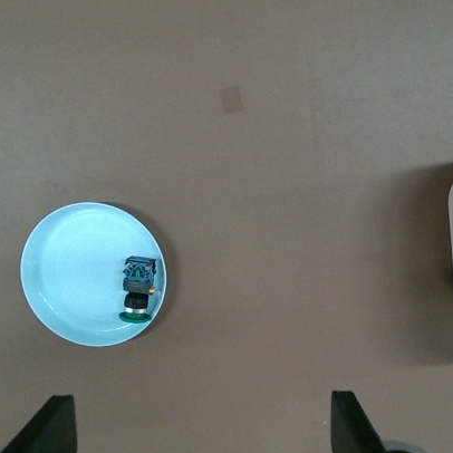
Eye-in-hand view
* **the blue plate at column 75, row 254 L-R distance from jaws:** 19.1 centimeters to the left
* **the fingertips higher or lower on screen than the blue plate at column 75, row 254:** lower
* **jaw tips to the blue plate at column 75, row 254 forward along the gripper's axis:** 38.6 centimeters
